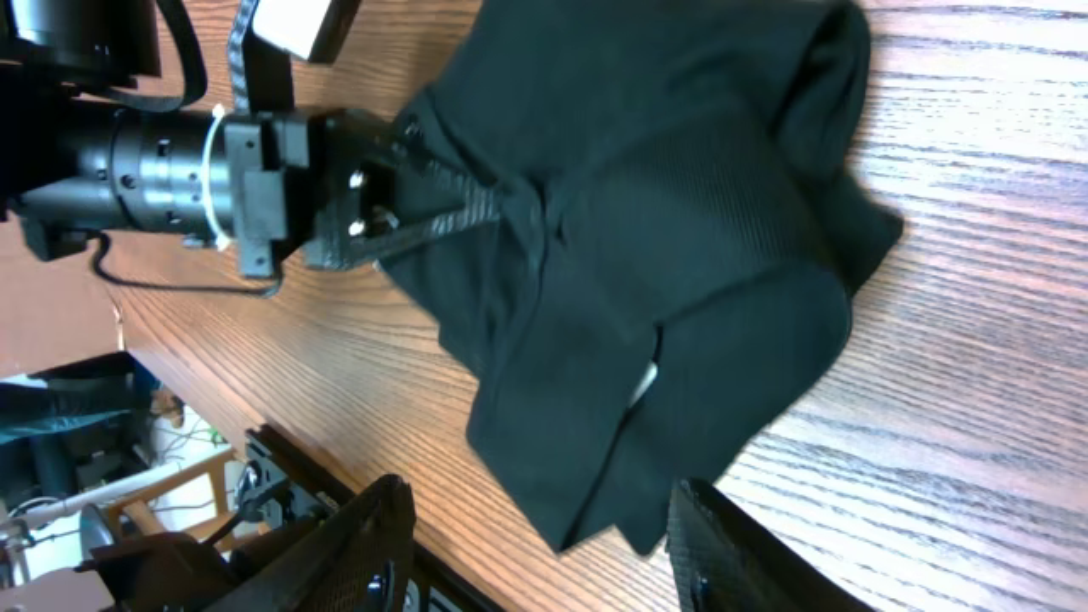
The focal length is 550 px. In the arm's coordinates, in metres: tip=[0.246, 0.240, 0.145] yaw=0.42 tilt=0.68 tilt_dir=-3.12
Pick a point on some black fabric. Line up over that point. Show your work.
Black fabric: at (648, 116)
Going straight down, the gripper lands at: (759, 347)
Error right in the image ≈ -0.045 m
Error up in the image ≈ 0.084 m
Image right, in the arm's axes = (cos(yaw), sin(yaw)) = (cos(0.42), sin(0.42)) = (0.913, 0.408)
Image up, in the arm's axes = (-sin(yaw), cos(yaw)) = (-0.408, 0.913)
Move = error right × image right + error up × image up = -0.045 × (0.913, 0.408) + 0.084 × (-0.408, 0.913) = (-0.075, 0.058) m
Goal = tip + move = (0.246, 0.240) + (-0.075, 0.058) = (0.171, 0.298) m
Length of the move = √((-0.075)² + 0.058²) = 0.095 m
Lined up to begin with (within 0.02 m)? 0.095 ≥ 0.02, so no
